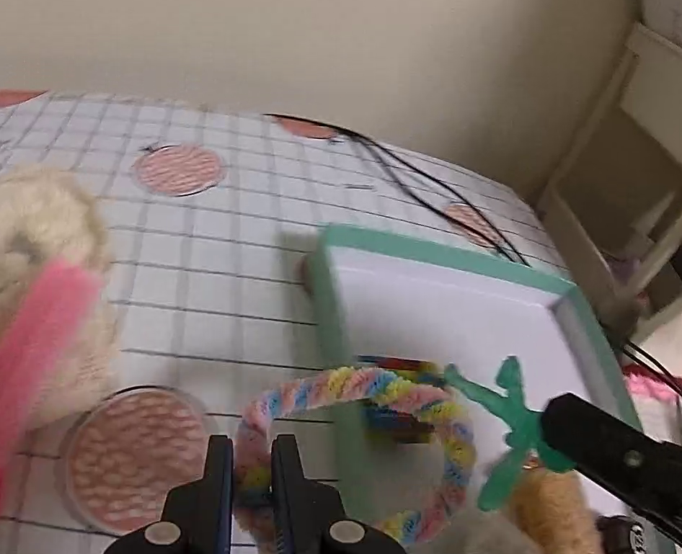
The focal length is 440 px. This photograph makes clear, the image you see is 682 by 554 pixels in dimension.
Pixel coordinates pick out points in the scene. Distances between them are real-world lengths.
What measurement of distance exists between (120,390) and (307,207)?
7.60 inches

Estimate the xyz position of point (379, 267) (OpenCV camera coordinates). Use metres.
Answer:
(0.025, -0.006, 0.286)

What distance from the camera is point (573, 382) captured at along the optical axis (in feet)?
0.978

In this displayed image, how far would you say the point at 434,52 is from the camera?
17.19 inches

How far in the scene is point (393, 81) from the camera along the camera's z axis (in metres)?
0.454

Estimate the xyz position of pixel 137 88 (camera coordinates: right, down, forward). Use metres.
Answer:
(-0.198, -0.204, 0.395)

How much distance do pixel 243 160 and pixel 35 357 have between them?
0.808 ft

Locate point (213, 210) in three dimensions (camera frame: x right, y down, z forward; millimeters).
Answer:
(-83, -46, 282)

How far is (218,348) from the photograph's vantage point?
0.209 m

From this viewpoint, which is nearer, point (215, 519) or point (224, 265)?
point (215, 519)

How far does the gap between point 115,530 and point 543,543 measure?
197 millimetres

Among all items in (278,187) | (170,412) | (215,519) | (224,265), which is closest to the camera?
(215,519)

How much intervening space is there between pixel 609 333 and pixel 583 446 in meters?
0.285

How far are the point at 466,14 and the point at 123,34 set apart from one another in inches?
13.84

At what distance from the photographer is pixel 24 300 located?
0.133 meters

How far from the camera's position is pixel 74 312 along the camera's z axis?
14.2cm

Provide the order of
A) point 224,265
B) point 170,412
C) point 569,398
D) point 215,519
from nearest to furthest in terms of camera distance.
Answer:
point 215,519 < point 569,398 < point 170,412 < point 224,265

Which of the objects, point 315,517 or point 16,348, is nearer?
point 315,517

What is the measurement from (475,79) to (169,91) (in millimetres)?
338

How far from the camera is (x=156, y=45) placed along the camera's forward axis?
14.66 inches

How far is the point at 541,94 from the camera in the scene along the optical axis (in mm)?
483

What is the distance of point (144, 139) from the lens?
0.319 meters

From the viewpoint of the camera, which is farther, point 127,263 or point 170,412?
point 127,263
